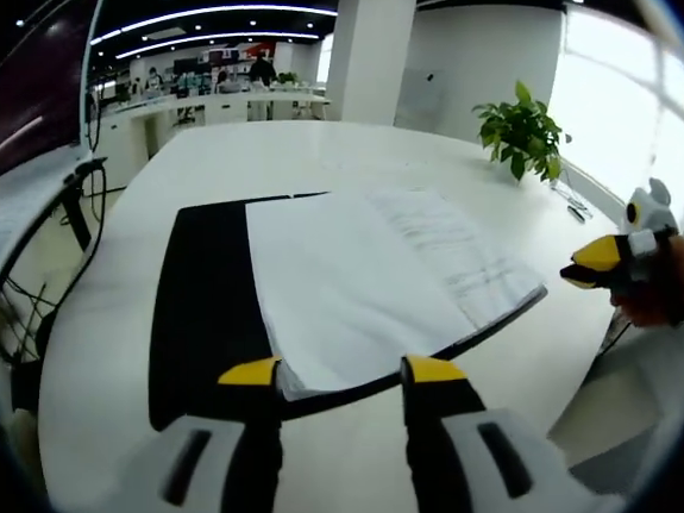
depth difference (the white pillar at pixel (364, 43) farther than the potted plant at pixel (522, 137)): 1.364 meters.
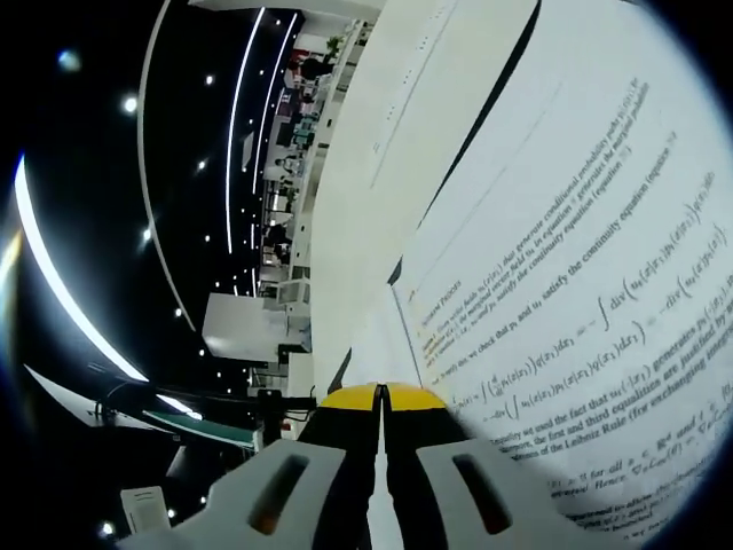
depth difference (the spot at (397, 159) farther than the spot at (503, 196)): 0.107 meters.
